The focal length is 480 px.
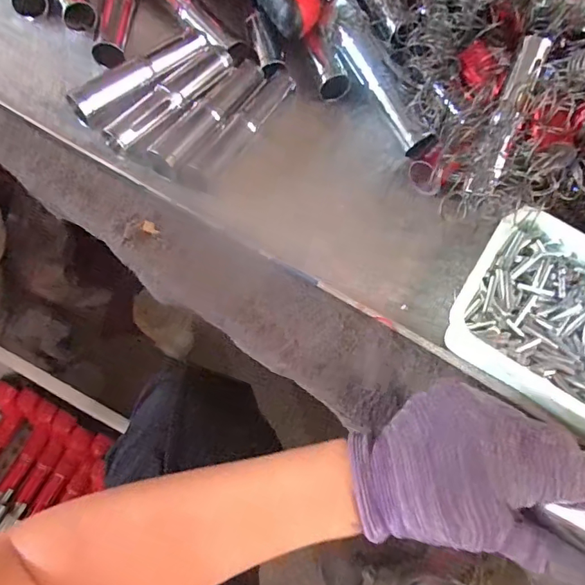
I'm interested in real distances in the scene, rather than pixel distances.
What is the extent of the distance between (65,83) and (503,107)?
1.194 feet

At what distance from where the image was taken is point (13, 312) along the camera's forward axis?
2.713 ft

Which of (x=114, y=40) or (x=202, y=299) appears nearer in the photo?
(x=202, y=299)

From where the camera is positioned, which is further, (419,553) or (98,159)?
(419,553)

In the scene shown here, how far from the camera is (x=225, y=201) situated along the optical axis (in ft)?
1.232

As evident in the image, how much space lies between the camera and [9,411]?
2.568 ft

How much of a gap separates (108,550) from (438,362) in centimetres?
23.5

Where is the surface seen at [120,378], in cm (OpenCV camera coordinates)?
(-30.6, 15.3, 86.2)

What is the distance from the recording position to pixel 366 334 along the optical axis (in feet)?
1.131

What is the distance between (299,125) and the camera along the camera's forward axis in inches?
16.54

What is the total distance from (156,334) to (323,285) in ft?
1.449

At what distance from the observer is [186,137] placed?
0.374 metres

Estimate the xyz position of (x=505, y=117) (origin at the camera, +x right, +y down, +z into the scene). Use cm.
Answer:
(16.6, -13.6, 37.6)

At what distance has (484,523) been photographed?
234mm

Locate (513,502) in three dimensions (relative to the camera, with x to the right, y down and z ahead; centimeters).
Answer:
(10.5, 10.0, 23.0)

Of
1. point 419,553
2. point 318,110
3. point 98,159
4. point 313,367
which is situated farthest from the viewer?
point 419,553

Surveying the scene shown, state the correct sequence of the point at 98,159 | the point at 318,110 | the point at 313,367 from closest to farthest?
the point at 313,367 < the point at 98,159 < the point at 318,110

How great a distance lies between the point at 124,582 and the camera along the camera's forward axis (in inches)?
10.53

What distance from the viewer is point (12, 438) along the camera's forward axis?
81.1 centimetres

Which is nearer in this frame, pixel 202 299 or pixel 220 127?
pixel 202 299

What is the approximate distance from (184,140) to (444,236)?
215mm

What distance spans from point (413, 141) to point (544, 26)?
12.9cm

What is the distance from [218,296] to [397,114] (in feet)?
0.710
